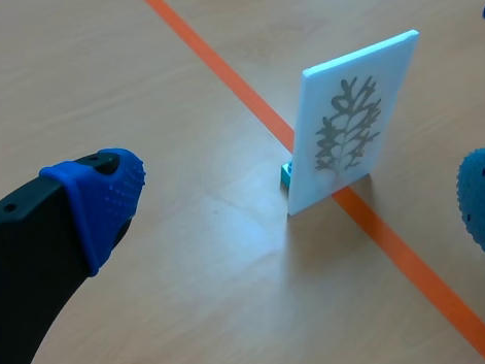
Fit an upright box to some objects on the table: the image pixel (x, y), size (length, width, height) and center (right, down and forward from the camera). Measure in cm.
white rectangular card: [347, 103]; [8.8, 1.7, 14.3]; [7.5, -3.2, 29.4] cm

